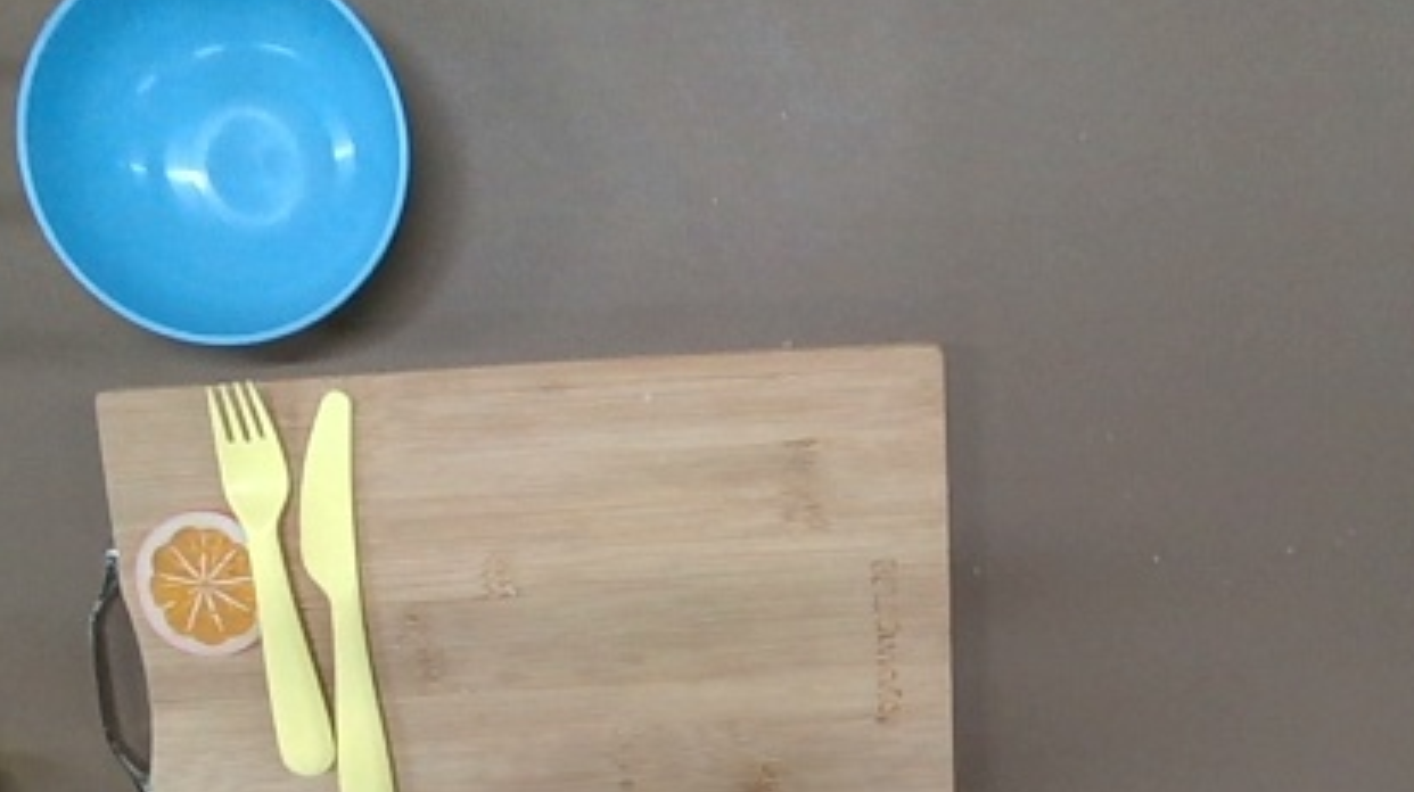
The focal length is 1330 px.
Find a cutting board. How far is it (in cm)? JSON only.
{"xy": [657, 578], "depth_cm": 52.4}
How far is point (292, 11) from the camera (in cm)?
46.4
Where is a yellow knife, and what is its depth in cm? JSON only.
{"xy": [326, 493], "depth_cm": 51.3}
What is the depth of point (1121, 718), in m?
0.552
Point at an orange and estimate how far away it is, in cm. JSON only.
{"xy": [196, 571], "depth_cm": 51.7}
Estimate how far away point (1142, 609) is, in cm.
54.4
